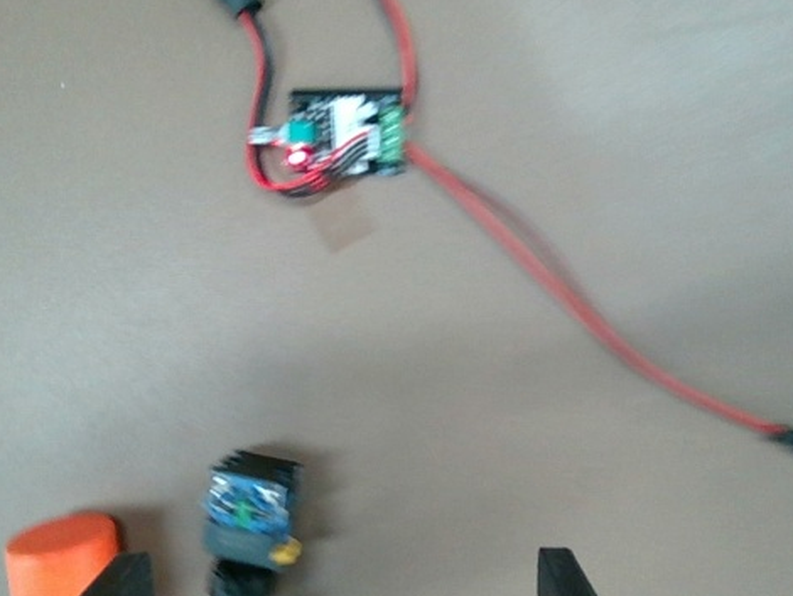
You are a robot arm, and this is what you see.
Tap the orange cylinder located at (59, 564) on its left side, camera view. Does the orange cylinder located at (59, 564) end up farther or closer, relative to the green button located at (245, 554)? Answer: closer
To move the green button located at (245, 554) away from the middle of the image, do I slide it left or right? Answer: left
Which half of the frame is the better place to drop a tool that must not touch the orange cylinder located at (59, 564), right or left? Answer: right
